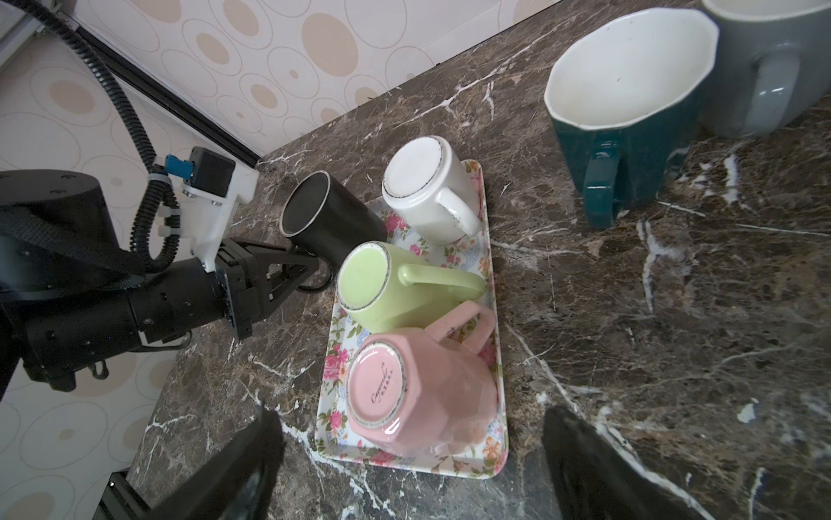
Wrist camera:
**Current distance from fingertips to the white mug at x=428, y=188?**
20.5 cm

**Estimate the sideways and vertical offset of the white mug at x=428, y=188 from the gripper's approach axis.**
Right 1.1 cm; up 2.2 cm

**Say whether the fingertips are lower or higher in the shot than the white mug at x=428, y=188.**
Lower

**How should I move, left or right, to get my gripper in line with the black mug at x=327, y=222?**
Left

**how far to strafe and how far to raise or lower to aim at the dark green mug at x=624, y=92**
Right 15.7 cm; up 9.4 cm

